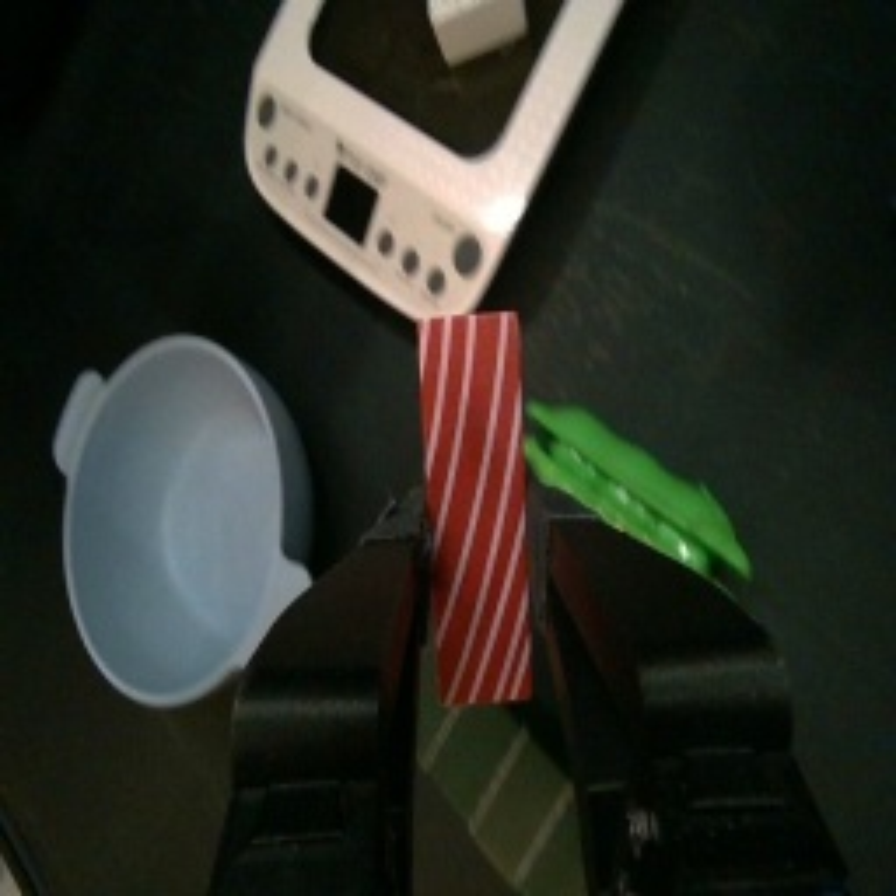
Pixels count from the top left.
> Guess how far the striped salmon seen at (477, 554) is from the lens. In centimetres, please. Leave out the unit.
13.1
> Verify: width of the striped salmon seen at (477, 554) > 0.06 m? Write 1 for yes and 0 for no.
0
